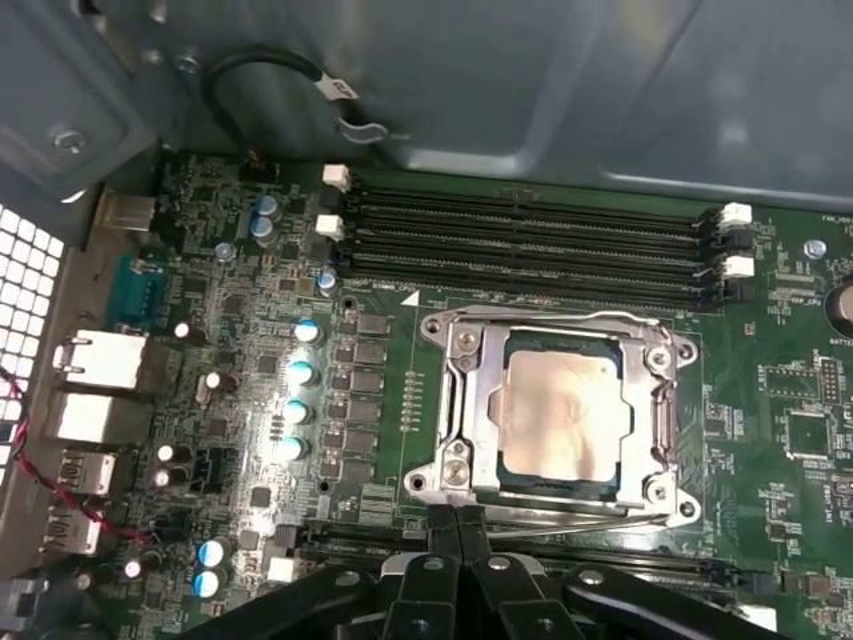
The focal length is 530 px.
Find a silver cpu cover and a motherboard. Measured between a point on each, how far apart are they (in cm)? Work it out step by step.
Silver cpu cover: at (557, 432), depth: about 18.1 cm
Motherboard: at (356, 319), depth: about 19.6 cm
Offset across the image: about 8.1 cm
Depth offset = 19.6 - 18.1 = 1.5 cm
Straight-line distance = sqrt(offset across the image^2 + depth offset^2) = sqrt(8.1^2 + 1.5^2) = 8.2 cm
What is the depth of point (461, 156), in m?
0.206
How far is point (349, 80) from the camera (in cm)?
16.9
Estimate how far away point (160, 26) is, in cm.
14.6
